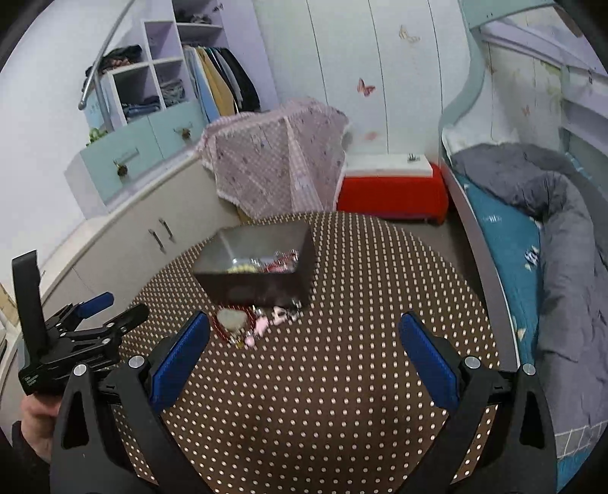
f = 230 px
(1) Tell me the distance from the viewpoint to pixel [236, 376]. (in cm)
Solution: 22.2 cm
(2) How much is the distance from pixel [294, 124] to pixel [160, 323]? (in cm)
Solution: 89.8 cm
(3) Estimate how far from the lens pixel [294, 124] is. (in cm)
Solution: 90.1 cm
(4) how far away is pixel [230, 171] from the camera in this shot
(in cm)
Solution: 109.9 cm
(5) depth of pixel [350, 249]
(in cm)
Solution: 34.5 cm
(6) When you look at this photo, can you tell me which of the two, pixel [414, 143] or pixel [160, 323], is positioned farther away from the camera that took it?
Solution: pixel [414, 143]
(7) Q: distance between pixel [350, 249] and pixel [387, 150]? (in cm)
Solution: 141.1 cm
(8) For this image, determine the depth of pixel [387, 150]. (in cm)
Solution: 146.8 cm
